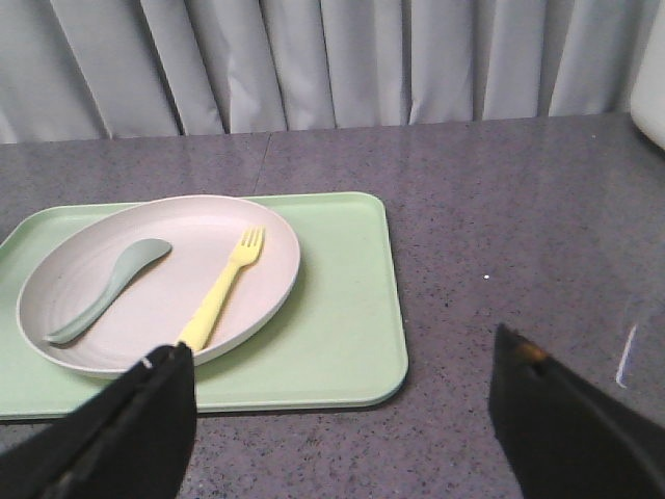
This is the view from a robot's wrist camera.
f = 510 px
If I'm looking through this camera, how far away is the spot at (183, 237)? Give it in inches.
20.0 inches.
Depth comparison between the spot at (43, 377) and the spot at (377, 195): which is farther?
The spot at (377, 195).
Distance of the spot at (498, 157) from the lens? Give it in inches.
24.4 inches.
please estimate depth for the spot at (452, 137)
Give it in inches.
26.5 inches.
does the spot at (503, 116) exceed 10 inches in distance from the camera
Yes.
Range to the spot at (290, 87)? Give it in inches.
27.4 inches.
